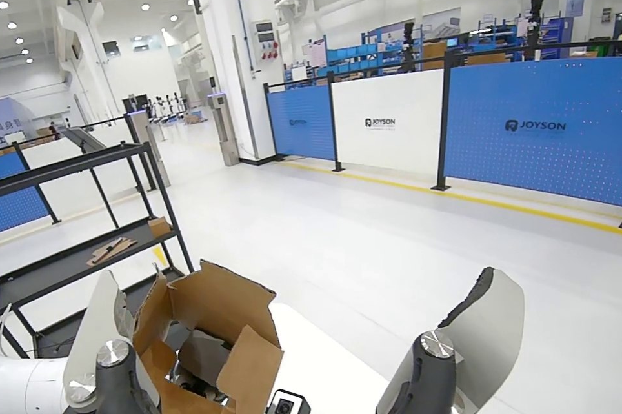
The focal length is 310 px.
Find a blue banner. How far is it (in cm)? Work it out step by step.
Location: (573, 128)
Edge pixels: (540, 190), (563, 59)
Size in the image = sqrt((563 - 540)^2 + (190 - 59)^2) = 133 px
Actual size ≈ 87.3 cm
Distance = focal length * actual size / size in the image = 310 * 87.3 / 133 = 203.5 cm
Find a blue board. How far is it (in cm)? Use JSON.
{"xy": [10, 210], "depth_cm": 323.1}
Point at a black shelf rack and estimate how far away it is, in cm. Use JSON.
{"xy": [22, 286], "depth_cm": 122.4}
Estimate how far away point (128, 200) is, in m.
4.00
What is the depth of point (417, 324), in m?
1.48
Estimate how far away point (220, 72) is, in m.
4.15
